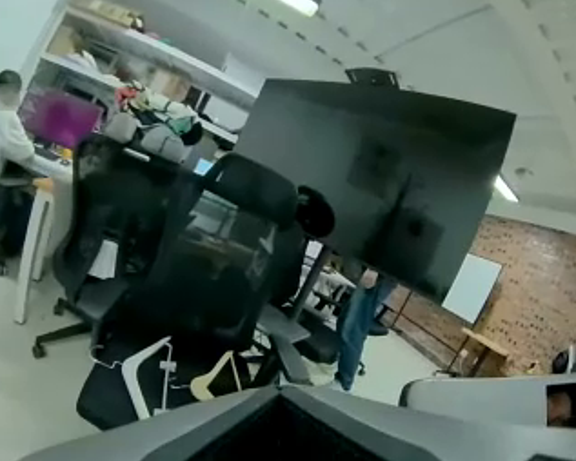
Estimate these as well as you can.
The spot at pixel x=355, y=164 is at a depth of 107.2 cm.
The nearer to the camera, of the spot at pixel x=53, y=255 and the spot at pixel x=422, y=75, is the spot at pixel x=53, y=255.
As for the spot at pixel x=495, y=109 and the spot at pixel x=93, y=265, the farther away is the spot at pixel x=93, y=265.
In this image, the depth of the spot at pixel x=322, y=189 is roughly 113.4 cm.
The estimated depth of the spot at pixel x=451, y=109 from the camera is 89.1 cm.
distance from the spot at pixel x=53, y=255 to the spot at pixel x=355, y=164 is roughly 131.8 cm
